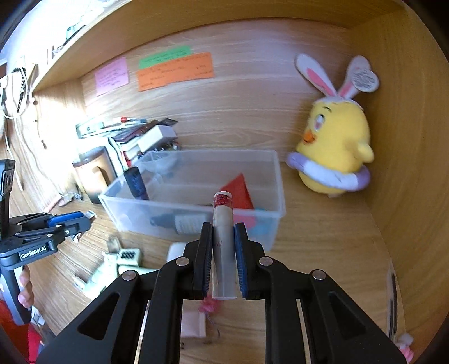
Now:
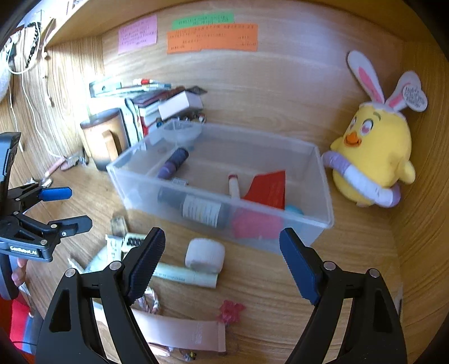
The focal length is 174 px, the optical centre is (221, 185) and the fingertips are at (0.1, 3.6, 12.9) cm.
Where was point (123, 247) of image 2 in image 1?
[118, 260]
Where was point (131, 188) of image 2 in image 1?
[122, 213]
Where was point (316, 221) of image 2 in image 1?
[270, 212]
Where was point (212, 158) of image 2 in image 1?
[191, 180]
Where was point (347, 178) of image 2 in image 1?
[307, 173]
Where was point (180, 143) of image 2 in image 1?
[160, 172]
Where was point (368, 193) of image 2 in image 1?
[329, 181]
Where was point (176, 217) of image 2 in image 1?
[160, 233]
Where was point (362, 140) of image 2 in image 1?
[317, 135]
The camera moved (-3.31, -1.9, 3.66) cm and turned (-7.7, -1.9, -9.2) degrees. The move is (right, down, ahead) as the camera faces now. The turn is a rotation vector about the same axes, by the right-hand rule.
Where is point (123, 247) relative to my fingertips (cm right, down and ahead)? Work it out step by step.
Same point in image 1: (118, 260)
Lens distortion: too large to triangulate
Depth by eye ≈ 16.9 cm
Right of the camera ≈ -11.4 cm
Down from the camera ≈ 7.2 cm
From the fingertips = (right, down, depth) - fingertips = (-11.4, 7.2, 16.9) - (0.1, 3.6, 12.9) = (-11.5, 3.6, 4.0) cm
Is that point where the fingertips would close? no
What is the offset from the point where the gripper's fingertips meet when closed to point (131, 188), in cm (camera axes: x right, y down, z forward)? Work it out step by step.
Same point in image 1: (122, 213)
Lens distortion: too large to triangulate
Depth by eye ≈ 19.4 cm
Right of the camera ≈ -11.1 cm
Down from the camera ≈ 0.3 cm
From the fingertips = (right, down, depth) - fingertips = (-11.1, 0.3, 19.4) - (0.1, 3.6, 12.9) = (-11.2, -3.3, 6.5) cm
Is that point where the fingertips would close? no
